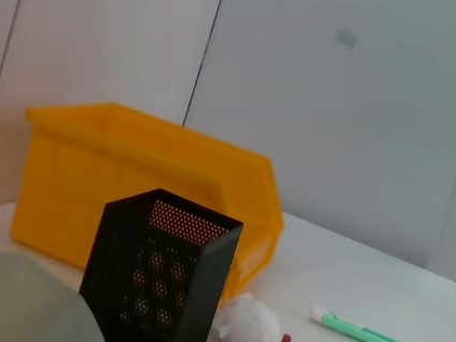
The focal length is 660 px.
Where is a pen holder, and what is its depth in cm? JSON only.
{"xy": [164, 249], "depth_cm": 40.8}
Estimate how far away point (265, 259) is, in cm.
62.5
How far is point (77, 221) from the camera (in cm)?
55.5
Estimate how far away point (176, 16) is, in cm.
85.9
